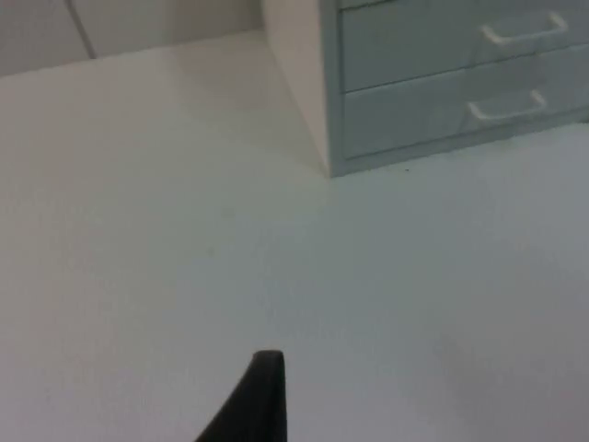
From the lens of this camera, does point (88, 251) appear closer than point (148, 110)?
Yes

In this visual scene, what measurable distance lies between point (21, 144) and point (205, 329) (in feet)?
1.068

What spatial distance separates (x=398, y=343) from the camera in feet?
1.432

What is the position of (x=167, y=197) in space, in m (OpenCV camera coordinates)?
(-0.127, -0.033, 0.551)

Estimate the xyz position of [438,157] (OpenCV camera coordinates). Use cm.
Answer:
(14.1, -7.4, 56.8)

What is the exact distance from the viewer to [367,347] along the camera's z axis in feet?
1.429

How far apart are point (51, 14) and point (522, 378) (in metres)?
0.625

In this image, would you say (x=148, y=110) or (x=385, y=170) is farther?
(x=148, y=110)

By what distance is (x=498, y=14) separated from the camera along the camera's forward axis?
0.464m

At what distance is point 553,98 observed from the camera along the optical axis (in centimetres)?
55.8

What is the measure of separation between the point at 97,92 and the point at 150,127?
0.329 feet

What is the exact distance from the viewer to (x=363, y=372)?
1.386 ft

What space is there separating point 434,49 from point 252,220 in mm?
217

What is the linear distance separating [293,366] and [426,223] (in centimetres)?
18.3

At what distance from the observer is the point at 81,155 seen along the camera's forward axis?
1.963 ft

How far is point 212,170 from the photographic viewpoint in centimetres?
57.3

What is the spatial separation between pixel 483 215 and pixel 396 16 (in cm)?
19.3

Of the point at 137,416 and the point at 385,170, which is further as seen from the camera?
the point at 385,170

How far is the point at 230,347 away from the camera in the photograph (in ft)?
1.449

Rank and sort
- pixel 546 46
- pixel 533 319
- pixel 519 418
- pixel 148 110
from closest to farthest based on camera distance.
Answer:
1. pixel 519 418
2. pixel 533 319
3. pixel 546 46
4. pixel 148 110

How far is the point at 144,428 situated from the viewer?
40.3 centimetres

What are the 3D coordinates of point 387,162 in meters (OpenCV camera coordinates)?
(0.089, -0.068, 0.559)

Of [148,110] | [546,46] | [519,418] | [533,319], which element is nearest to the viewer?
[519,418]
